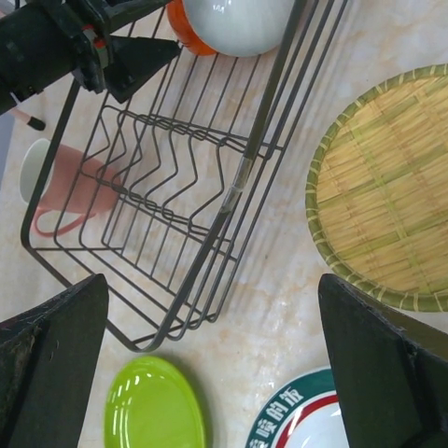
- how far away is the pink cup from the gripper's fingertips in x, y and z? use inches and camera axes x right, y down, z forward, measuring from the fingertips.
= (-6.2, -2.5, 13.5)
